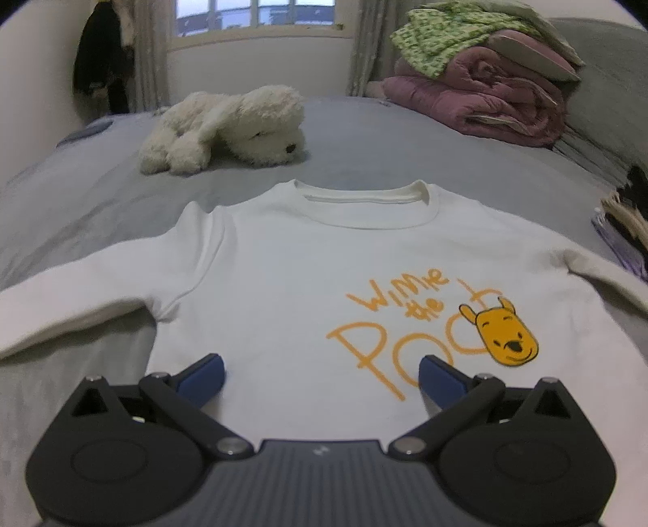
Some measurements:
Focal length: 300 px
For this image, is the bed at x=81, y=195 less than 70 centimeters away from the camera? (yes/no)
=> Yes
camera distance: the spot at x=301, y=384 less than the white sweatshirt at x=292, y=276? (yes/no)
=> Yes
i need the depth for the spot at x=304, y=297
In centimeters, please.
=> Looks like 19 centimeters.
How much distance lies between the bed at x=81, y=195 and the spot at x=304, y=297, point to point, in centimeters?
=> About 40 centimeters, straight-line.
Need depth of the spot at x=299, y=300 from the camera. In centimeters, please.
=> Looks like 18 centimeters.
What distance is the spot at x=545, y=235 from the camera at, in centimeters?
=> I'd estimate 25 centimeters.
